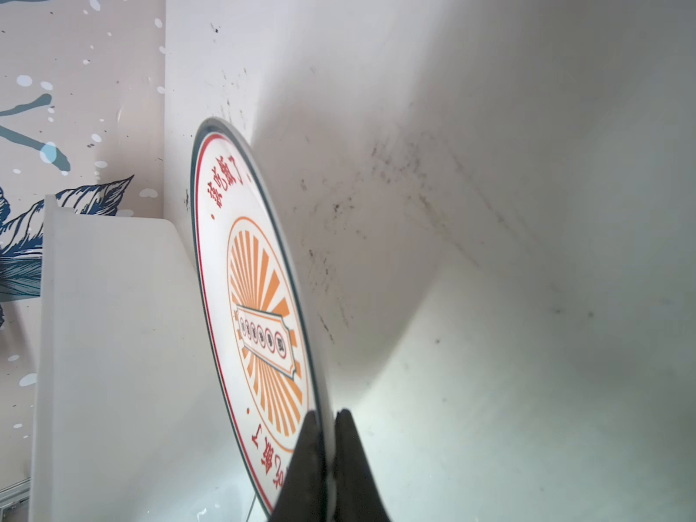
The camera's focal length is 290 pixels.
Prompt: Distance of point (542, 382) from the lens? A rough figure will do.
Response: Around 4 inches.

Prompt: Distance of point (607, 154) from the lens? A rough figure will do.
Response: Around 3 inches.

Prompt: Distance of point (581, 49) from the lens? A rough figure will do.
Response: Around 3 inches.

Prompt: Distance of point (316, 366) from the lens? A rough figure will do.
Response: Around 3 inches.

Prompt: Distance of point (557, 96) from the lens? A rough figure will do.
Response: Around 3 inches.

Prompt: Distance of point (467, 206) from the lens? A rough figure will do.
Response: Around 4 inches.

